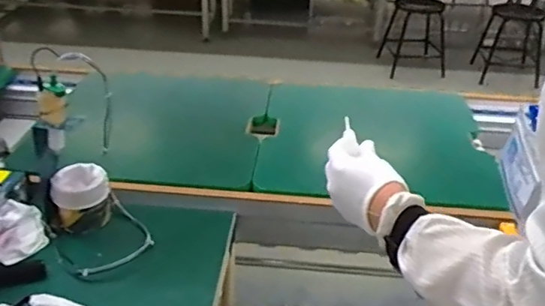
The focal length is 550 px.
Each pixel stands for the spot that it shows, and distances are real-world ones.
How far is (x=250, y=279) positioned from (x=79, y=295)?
2.324 ft

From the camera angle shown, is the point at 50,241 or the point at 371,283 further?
the point at 371,283

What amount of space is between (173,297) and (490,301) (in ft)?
1.722

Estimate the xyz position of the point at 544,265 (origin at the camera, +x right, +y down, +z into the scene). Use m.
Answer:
(0.221, 0.092, 0.449)

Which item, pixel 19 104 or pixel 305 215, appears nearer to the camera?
pixel 305 215

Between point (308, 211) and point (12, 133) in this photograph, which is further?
point (12, 133)

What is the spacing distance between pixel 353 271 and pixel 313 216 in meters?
0.494

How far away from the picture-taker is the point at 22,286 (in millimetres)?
878

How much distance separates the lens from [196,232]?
1039 mm

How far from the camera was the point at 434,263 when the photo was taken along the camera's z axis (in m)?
0.558

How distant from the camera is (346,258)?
147.1 cm

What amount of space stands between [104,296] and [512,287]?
2.053 feet

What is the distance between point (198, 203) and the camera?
1066 mm

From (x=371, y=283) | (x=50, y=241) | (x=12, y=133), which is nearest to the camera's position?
(x=50, y=241)

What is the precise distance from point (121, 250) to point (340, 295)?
72.4cm

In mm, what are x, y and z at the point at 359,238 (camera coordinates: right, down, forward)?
(167, 164, 1063)

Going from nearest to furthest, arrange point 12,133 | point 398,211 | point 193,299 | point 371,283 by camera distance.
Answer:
point 398,211
point 193,299
point 371,283
point 12,133

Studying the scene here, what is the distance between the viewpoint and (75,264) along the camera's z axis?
3.051ft

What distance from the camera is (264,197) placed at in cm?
104.5

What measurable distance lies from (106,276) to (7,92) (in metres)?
0.894

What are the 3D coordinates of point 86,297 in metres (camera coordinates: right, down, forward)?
(-0.290, 0.226, 0.863)

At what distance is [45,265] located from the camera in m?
0.915

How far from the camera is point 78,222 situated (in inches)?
39.48
